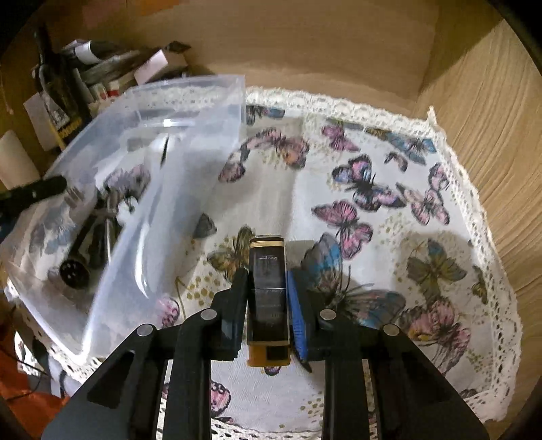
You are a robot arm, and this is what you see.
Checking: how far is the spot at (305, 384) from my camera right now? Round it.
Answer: about 0.10 metres
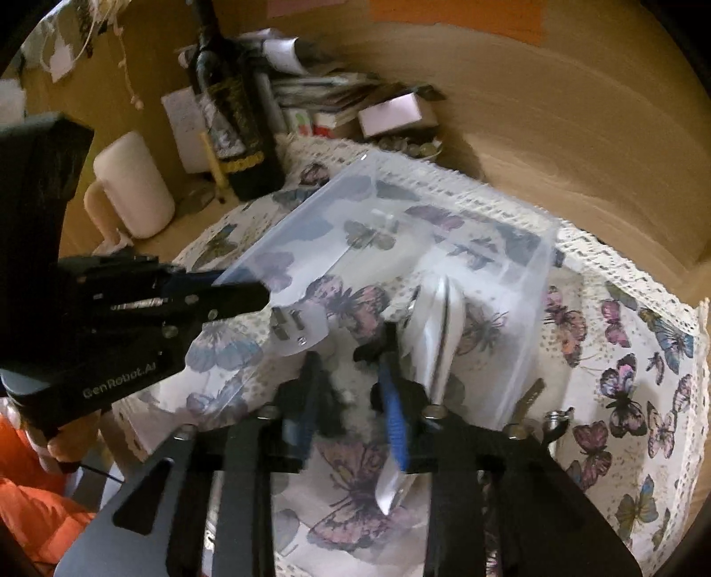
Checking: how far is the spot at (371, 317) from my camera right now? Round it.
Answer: about 0.20 metres
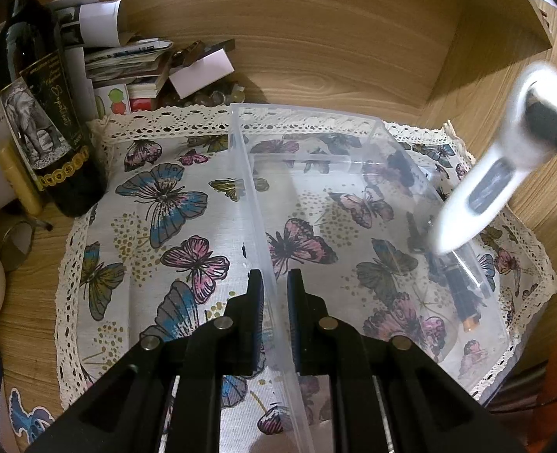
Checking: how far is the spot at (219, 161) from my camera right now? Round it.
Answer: about 0.24 metres
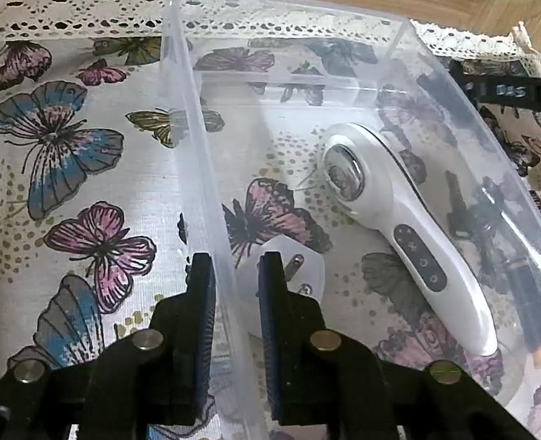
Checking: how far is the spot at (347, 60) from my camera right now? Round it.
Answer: about 0.25 metres
